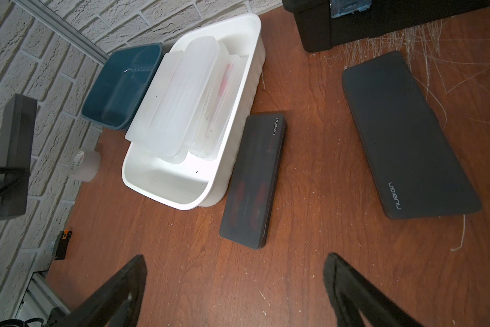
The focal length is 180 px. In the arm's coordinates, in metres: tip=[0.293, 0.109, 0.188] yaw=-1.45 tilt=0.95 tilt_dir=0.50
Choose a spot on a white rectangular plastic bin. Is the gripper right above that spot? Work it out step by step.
White rectangular plastic bin: at (186, 185)
Where the gripper would land: (299, 252)
Error right in the picture ~ -0.206 m
Error up in the picture ~ 0.109 m
Picture right, in the arm's axes = (cos(yaw), sin(yaw)) = (cos(-1.45), sin(-1.45)) = (0.121, -0.993)
Picture up, in the arm's axes = (-sin(yaw), cos(yaw)) = (0.993, 0.121)
Move = error right * picture right + error up * picture up = -0.206 * (0.121, -0.993) + 0.109 * (0.993, 0.121) = (0.083, 0.218) m
Goal = tip + move = (0.293, 0.109) + (0.083, 0.218) = (0.376, 0.327) m
Distance to move = sqrt(0.083**2 + 0.218**2) = 0.233 m
Lined up (within 0.02 m)? 0.233 >= 0.02, so no
